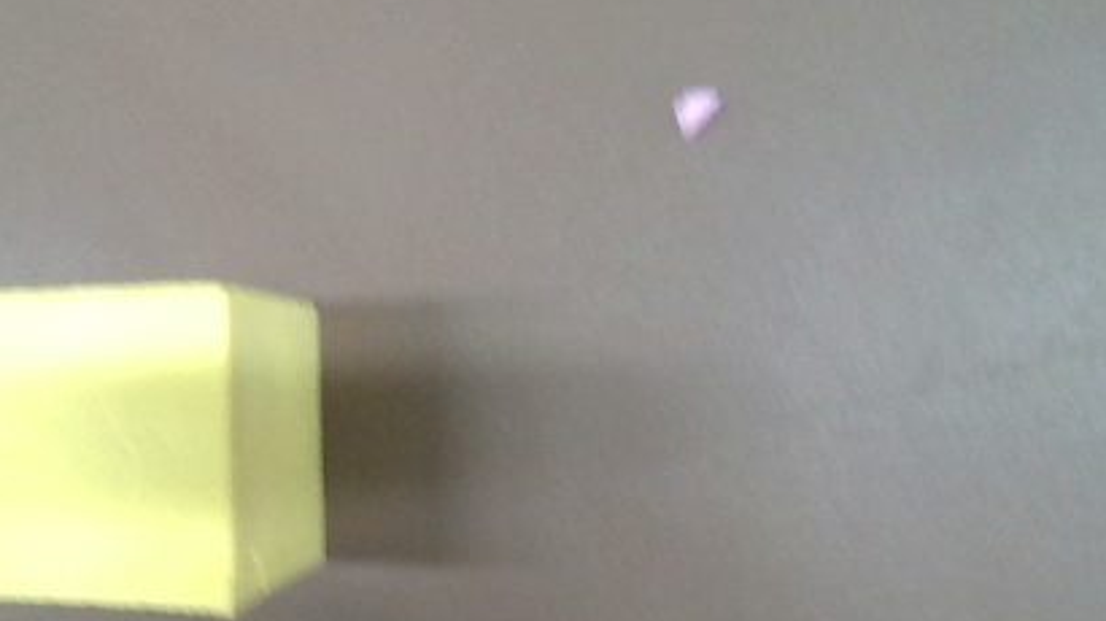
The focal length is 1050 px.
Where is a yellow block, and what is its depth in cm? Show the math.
Pixel: (141, 465)
Edges: (135, 287), (143, 606)
Span in pixels = sqrt((143 - 135)^2 + (606 - 287)^2) = 319 px
Actual span ≈ 6.5 cm
Distance = focal length * actual span / span in pixels = 1050 * 6.5 / 319 = 21.4 cm
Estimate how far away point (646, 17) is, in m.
0.240
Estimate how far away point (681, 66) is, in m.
0.239
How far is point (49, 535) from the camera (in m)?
0.218
